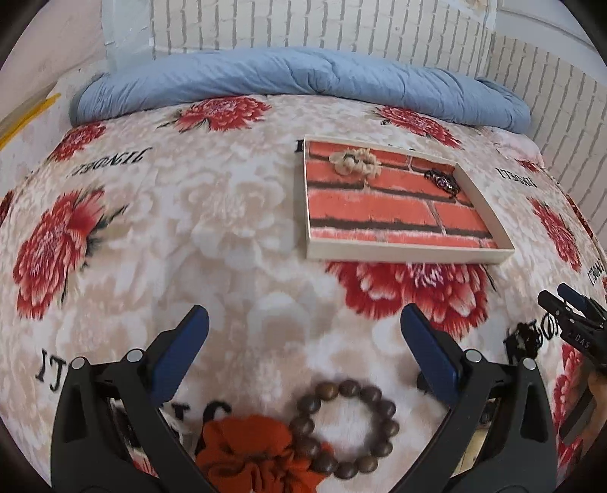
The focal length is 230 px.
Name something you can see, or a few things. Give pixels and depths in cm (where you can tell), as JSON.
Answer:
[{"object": "tray", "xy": [410, 255], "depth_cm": 24.4}, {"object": "blanket", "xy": [228, 235], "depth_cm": 26.1}, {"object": "orange fabric flower", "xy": [250, 455]}, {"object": "blue quilt", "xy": [304, 80], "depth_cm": 59.8}, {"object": "wooden bead bracelet", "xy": [343, 429]}]

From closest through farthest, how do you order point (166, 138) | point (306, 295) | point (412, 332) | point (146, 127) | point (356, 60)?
1. point (412, 332)
2. point (306, 295)
3. point (166, 138)
4. point (146, 127)
5. point (356, 60)

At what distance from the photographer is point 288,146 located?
0.409 metres

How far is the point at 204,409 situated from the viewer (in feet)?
0.476

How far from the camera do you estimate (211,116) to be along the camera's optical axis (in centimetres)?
48.4

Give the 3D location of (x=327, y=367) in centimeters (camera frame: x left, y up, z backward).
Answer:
(-2.1, -11.0, -18.3)

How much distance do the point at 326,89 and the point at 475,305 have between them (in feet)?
2.292

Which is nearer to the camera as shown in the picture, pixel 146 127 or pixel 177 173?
pixel 177 173

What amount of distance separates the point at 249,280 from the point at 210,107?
546mm

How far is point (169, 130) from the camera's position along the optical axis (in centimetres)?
44.9

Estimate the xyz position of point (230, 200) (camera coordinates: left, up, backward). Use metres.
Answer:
(0.097, 0.055, -0.299)

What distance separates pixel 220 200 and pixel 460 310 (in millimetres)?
336

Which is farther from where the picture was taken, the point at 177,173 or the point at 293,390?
the point at 177,173

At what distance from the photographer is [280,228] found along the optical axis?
0.914 ft

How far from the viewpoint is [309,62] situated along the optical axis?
57.9 cm

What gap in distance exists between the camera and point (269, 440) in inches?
4.66

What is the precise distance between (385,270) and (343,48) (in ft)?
3.630

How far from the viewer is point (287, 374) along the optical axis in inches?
6.95
